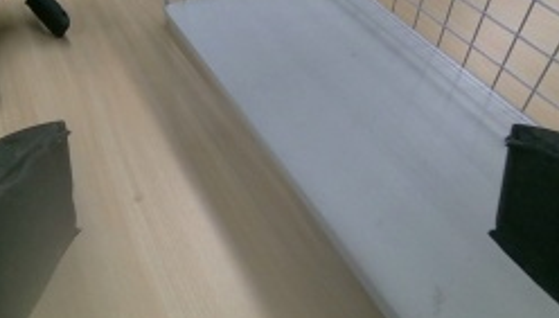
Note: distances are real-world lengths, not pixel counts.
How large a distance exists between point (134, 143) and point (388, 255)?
175mm

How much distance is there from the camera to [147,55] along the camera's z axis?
1.238ft

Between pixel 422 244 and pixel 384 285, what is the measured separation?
32mm

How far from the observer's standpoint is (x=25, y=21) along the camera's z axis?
15.90 inches

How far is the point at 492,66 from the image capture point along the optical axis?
38.0 centimetres

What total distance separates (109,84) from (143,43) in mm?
52

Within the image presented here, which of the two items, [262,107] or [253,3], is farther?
[253,3]

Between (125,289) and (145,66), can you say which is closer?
(125,289)

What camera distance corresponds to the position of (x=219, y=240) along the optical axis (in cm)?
27.8

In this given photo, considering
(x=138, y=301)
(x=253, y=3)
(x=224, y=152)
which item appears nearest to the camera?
(x=138, y=301)

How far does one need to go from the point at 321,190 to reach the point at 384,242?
0.143 ft

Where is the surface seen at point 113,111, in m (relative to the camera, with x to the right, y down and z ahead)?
(-0.118, -0.033, 0.338)

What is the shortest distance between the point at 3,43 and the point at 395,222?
33.8 cm

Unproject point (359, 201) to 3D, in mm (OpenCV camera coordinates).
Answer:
(43, 23, 277)

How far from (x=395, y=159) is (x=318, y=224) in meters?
0.060

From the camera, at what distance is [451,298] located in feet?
0.803

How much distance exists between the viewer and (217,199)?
0.295 m

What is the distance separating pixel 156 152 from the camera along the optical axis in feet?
1.040

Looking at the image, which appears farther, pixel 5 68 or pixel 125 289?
pixel 5 68

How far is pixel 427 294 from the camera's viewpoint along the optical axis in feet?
0.806

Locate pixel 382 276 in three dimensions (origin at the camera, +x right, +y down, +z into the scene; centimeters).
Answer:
(5.0, 5.7, 25.0)

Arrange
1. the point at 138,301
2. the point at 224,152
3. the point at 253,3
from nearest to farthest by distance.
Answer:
the point at 138,301 → the point at 224,152 → the point at 253,3

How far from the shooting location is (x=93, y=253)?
271 millimetres
